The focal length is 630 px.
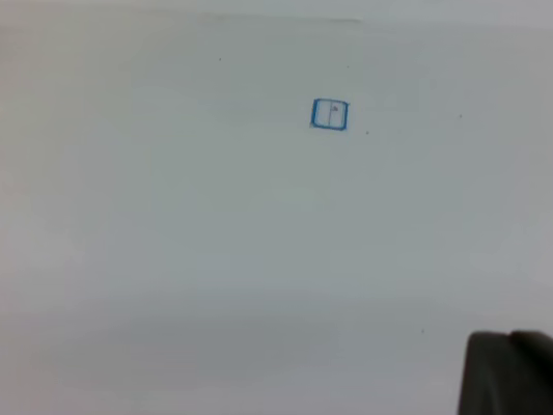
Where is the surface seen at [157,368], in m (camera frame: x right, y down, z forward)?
(-0.052, 0.071, 0.275)

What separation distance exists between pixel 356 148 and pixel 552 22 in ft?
0.906

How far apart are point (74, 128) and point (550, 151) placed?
12.48 inches

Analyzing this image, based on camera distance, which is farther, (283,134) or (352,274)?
(283,134)

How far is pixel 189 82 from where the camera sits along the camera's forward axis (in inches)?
17.78

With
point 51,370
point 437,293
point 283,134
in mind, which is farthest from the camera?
point 283,134

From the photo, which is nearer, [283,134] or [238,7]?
[283,134]

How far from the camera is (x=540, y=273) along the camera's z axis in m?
0.351

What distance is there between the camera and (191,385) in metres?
0.271

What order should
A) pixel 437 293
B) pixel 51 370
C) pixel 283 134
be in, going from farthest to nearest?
pixel 283 134 → pixel 437 293 → pixel 51 370

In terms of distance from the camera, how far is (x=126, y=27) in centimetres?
50.1

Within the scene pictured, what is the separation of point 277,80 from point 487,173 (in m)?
0.162

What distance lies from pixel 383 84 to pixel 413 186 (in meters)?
0.118

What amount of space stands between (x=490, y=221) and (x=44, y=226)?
9.96 inches

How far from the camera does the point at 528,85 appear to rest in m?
0.504

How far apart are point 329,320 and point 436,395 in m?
0.059

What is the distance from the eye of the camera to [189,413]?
261mm

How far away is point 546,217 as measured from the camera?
0.388m

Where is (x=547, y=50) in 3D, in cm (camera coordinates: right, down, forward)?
(22.9, -13.3, 55.1)

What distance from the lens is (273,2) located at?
54.0 centimetres

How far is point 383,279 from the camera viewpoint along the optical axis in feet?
1.091

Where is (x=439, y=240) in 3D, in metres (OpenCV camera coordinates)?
(0.092, 0.019, 0.361)

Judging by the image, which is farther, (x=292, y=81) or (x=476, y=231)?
(x=292, y=81)
